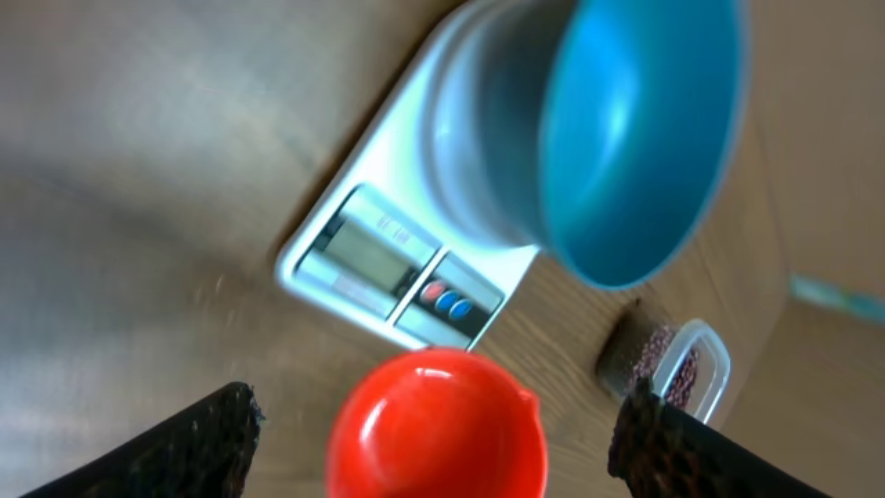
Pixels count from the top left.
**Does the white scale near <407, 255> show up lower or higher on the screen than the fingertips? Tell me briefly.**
In the photo, the white scale near <407, 255> appears higher than the fingertips.

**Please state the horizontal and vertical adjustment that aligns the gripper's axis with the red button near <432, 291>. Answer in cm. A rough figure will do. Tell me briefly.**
Go 1 centimeter left and 7 centimeters down.

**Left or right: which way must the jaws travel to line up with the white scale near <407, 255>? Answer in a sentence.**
With respect to the fingers, the white scale near <407, 255> is located on the left.

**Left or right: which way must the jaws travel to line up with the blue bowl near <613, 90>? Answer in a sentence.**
With respect to the fingers, the blue bowl near <613, 90> is located on the right.

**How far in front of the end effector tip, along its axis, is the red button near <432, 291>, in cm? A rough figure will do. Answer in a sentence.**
Projected onto the approach axis, the distance from the fingertips to the red button near <432, 291> comes to 16 centimeters.

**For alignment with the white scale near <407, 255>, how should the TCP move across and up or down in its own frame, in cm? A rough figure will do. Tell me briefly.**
Shift 2 centimeters left and 4 centimeters down.

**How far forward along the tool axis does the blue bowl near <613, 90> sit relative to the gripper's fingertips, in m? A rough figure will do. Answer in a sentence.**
Counting only the direction the gripper points, the blue bowl near <613, 90> is ahead of the jaw tips by 0.22 meters.

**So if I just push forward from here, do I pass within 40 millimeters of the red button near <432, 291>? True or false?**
False.

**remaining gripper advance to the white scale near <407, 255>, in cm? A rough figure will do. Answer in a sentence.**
The fingertips would draw even with the white scale near <407, 255> after a forward move of 15 centimeters.

